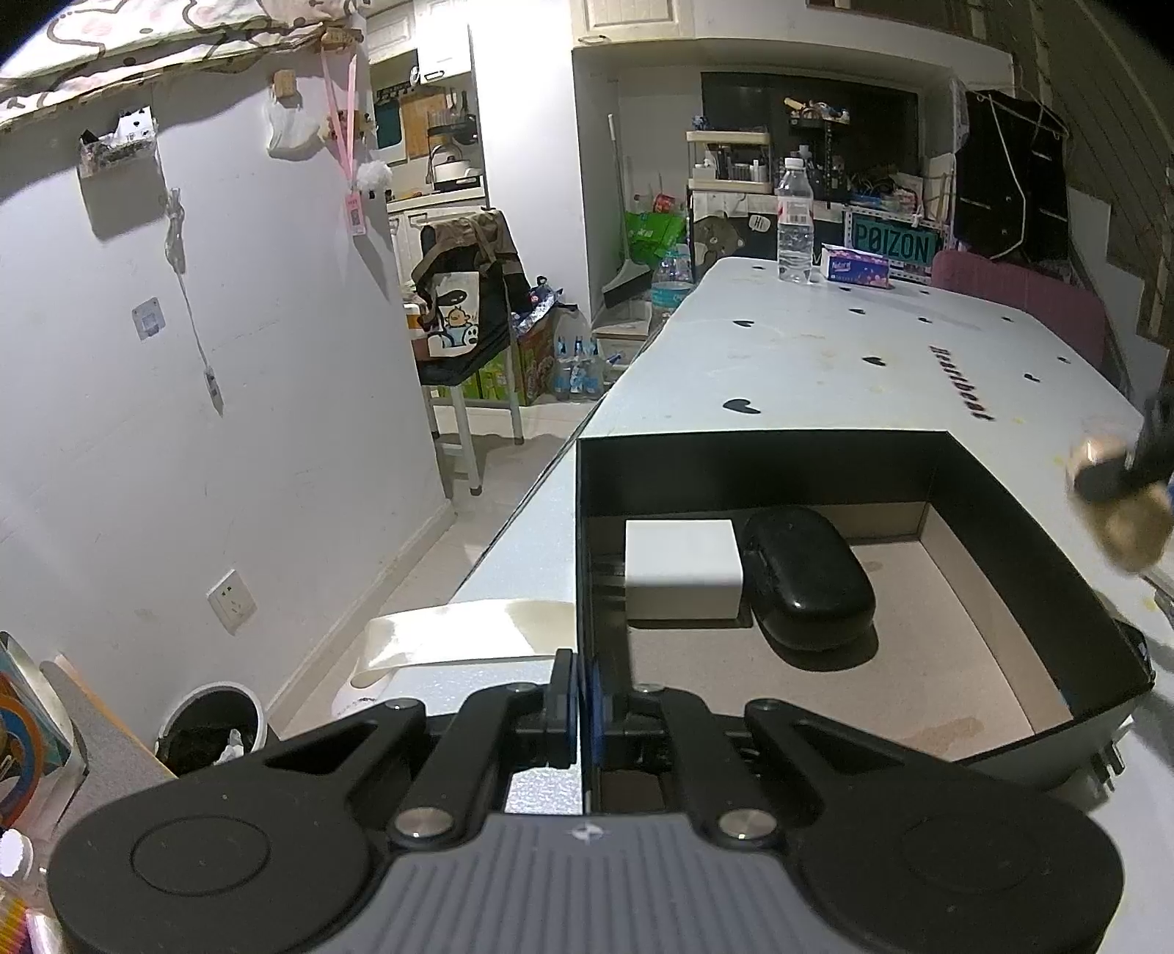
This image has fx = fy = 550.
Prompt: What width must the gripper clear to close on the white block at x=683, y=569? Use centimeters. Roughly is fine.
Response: For the white block at x=683, y=569, the width is 5cm.

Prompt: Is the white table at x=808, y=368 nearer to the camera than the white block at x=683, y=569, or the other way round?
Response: Of the white block at x=683, y=569 and the white table at x=808, y=368, the one in front from the camera's view is the white block.

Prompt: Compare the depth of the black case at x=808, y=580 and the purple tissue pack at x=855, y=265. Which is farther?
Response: Checking the black case at x=808, y=580 against the purple tissue pack at x=855, y=265, the farther from the camera turns out to be the purple tissue pack.

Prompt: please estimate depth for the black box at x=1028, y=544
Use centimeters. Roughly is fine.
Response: The distance from the camera to the black box at x=1028, y=544 is 18cm.

